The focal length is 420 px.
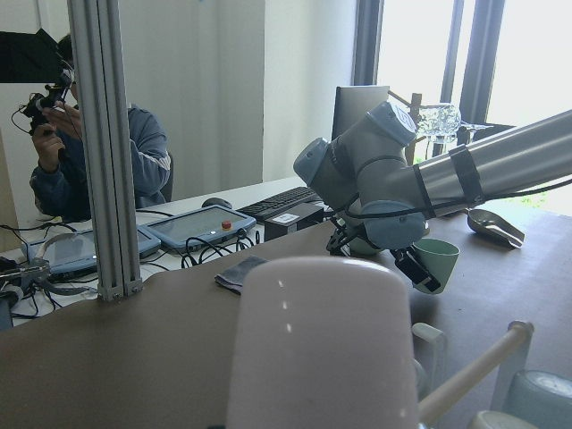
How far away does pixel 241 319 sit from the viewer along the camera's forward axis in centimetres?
10.1

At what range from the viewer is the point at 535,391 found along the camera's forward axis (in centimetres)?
31.0

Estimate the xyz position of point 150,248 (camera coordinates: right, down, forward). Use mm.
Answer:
(-358, 84, 1096)

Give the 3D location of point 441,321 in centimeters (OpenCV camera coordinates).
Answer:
(25.4, 17.1, 68.3)

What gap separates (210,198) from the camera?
4.993ft

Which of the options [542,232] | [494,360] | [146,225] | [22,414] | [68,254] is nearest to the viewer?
[494,360]

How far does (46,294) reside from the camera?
898 mm

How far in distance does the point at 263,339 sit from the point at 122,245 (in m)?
0.648

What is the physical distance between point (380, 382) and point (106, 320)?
647 millimetres

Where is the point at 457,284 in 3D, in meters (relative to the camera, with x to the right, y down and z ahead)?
(0.330, 0.131, 0.805)

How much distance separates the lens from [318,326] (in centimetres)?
8.4

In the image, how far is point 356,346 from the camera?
83 mm

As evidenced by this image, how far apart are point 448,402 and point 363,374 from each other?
23.4 cm

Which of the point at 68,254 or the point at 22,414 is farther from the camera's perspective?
the point at 68,254

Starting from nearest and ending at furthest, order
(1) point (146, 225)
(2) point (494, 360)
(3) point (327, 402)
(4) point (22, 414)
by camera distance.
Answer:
(3) point (327, 402)
(2) point (494, 360)
(4) point (22, 414)
(1) point (146, 225)

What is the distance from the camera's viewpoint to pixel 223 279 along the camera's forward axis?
76.6 centimetres

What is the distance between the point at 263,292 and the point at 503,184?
490 millimetres

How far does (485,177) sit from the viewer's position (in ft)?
1.657

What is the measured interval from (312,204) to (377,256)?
562 millimetres

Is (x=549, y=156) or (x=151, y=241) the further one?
(x=151, y=241)

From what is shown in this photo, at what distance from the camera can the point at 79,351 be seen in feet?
1.874

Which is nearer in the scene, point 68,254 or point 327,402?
point 327,402

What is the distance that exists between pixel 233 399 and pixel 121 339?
0.573 m
